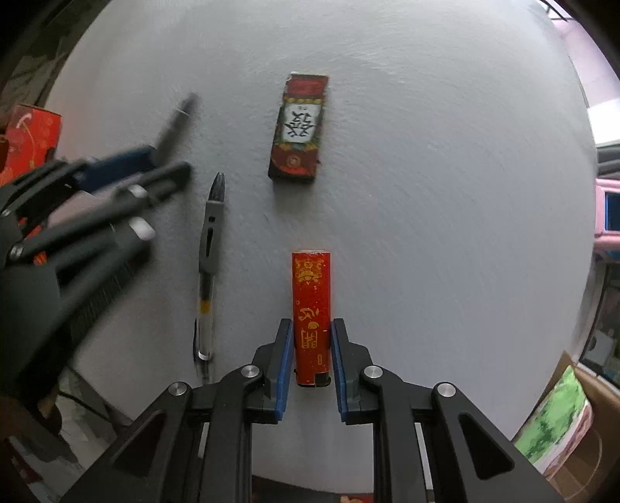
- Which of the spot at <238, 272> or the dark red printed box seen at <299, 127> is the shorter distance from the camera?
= dark red printed box seen at <299, 127>
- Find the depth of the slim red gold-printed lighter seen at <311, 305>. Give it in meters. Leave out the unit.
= 0.107
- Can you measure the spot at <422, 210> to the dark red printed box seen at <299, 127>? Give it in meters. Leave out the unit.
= 0.080
